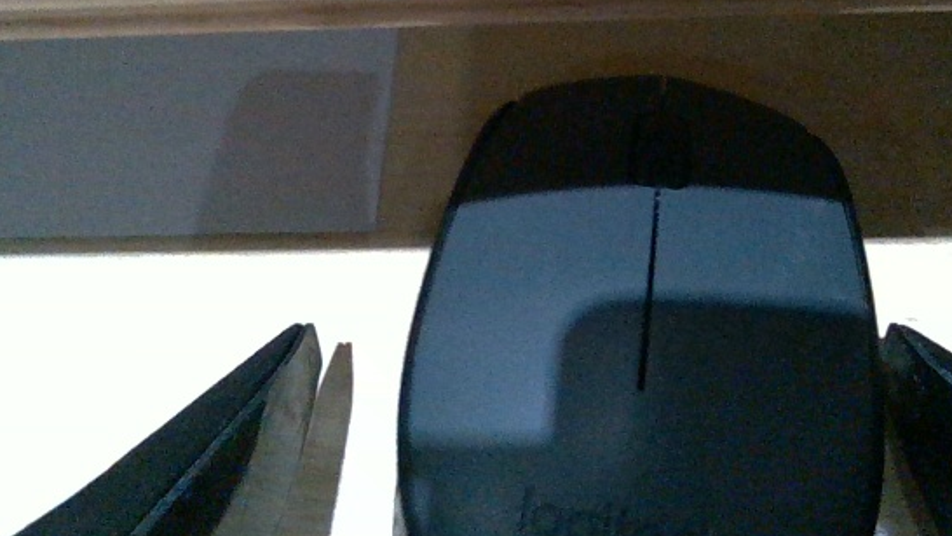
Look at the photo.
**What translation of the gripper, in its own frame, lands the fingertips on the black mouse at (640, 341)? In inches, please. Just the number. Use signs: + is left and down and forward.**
[-0.2, -0.5, -0.5]

